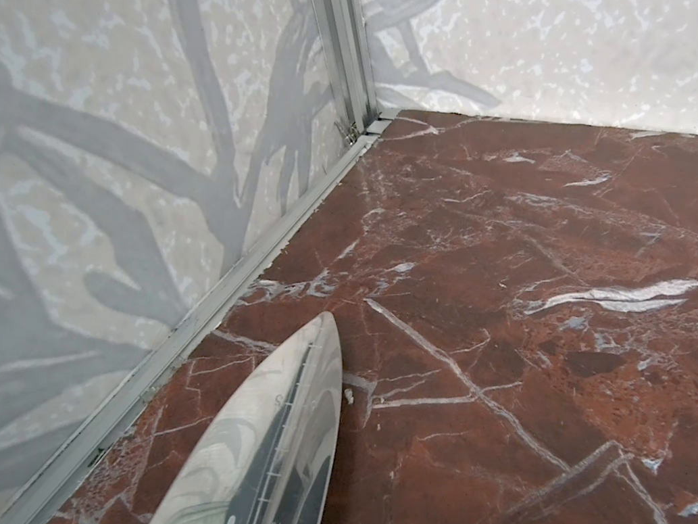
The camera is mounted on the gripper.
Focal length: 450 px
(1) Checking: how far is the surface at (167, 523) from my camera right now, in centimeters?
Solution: 17.5
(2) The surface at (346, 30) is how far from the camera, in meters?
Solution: 0.450
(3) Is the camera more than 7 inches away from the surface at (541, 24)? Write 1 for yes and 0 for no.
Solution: 1
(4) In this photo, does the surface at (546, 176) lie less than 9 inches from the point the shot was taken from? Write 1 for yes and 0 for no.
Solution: 0
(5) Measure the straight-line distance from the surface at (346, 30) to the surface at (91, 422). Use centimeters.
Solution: 36.2
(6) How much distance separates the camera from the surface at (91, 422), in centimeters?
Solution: 31.7
